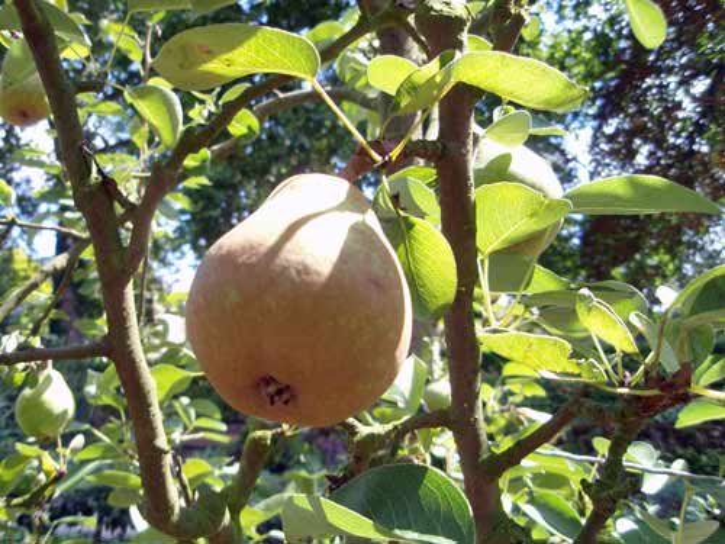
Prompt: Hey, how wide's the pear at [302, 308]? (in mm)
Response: 81

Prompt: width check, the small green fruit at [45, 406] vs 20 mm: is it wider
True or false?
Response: true

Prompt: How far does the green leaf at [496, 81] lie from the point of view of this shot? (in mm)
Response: 432

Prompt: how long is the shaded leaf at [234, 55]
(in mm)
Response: 63

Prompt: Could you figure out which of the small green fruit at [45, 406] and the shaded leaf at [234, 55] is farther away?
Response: small green fruit

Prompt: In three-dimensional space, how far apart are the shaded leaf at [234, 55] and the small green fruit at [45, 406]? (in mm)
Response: 492

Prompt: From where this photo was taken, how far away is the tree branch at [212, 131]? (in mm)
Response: 487

